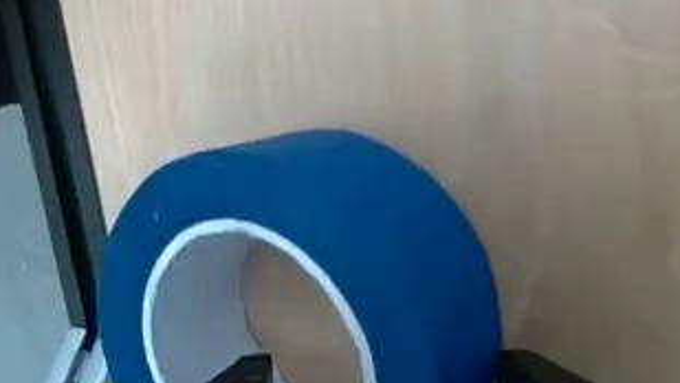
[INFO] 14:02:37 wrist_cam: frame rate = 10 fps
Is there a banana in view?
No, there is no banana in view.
How far is the blue tape roll near (304, 333) from where the picture was taken?
12.3 centimeters
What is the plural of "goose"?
Geese.
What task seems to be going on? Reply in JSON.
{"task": "gripping or handling a roll of blue tape"}
Quick one: depth of the point at (159, 291)?
11.2 centimeters
Depth of the point at (243, 159) from the viewer?
9.8 centimeters
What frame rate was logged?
The logged frame rate was 10 fps.
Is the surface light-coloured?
Yes, pale wood-like.
